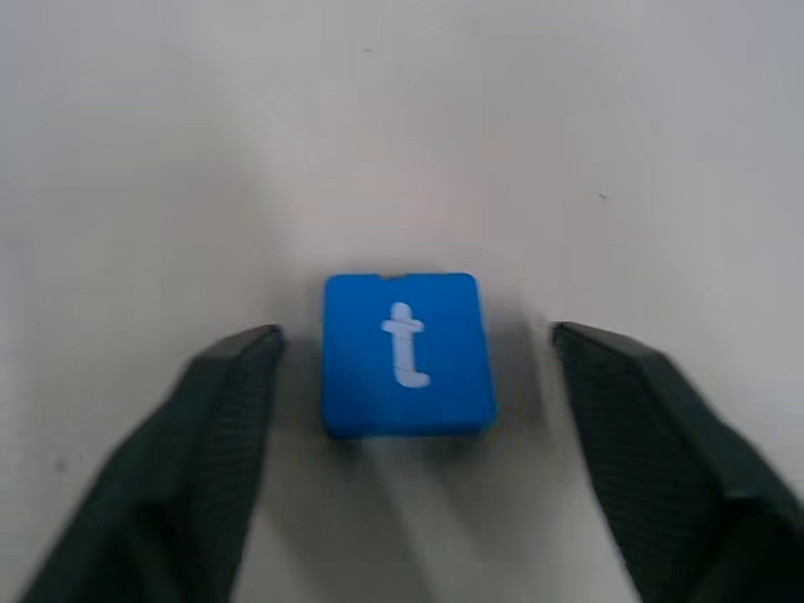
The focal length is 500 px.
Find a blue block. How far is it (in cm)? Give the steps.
Pixel: (406, 354)
Opposite edges: (323, 357), (488, 354)
Size in pixels = sqrt((488 - 323)^2 + (357 - 354)^2) = 165 px
Physical size: about 3.0 cm
Distance from the camera = focal length * physical size / size in pixels = 500 * 3.0 / 165 = 9.1 cm
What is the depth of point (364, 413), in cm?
8.7
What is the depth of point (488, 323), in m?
0.109
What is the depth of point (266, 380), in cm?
8.5
